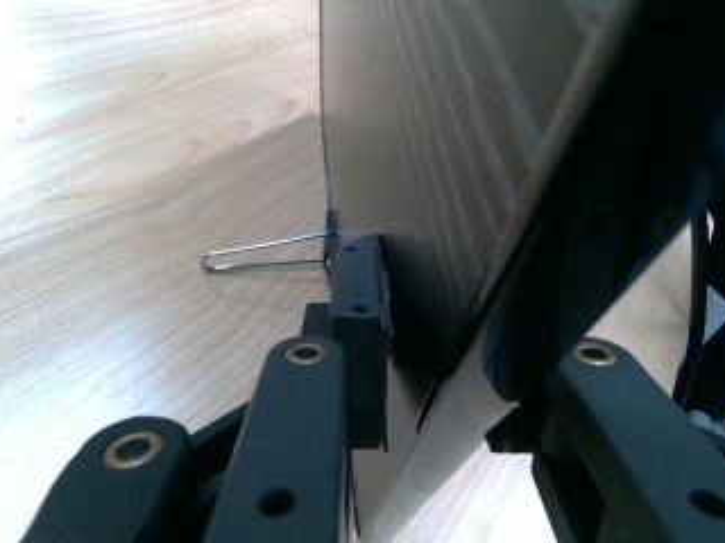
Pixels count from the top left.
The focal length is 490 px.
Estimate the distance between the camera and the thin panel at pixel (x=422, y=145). 8 centimetres
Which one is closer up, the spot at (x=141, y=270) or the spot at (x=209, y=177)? the spot at (x=141, y=270)
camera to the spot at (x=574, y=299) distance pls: 5 centimetres
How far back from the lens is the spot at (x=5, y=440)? 19 centimetres
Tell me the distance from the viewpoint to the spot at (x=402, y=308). 10 centimetres
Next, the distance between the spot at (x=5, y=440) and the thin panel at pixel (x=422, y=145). 20 centimetres
